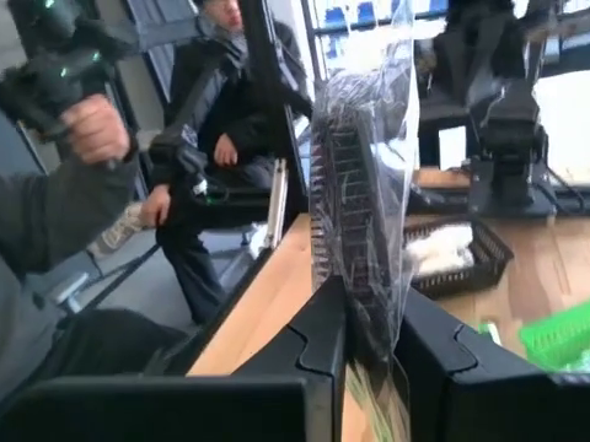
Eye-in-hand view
**Figure out whether the point at (169,275) or the point at (175,233) is nearer the camera.**
point at (175,233)

**closest to cam between the point at (354,149) and the point at (514,240)?**
point at (354,149)

**When you look at this picture and think about how far things are from the camera, which would you say is nearer, the point at (413,335) or the point at (516,68)?**
point at (413,335)

**Depth estimate for the point at (386,248), please. (in inches) Leave out the unit.**
3.4

**Straight-line distance, the point at (413,335) to the point at (514,240), in inches? Leave out the unit.**
22.0

**distance from the point at (169,275) to the point at (354,149), in inches? Leave out the unit.**
86.6

**How far are the point at (175,233) and the point at (516,68) from each other, in inches? Leave out the unit.**
52.4

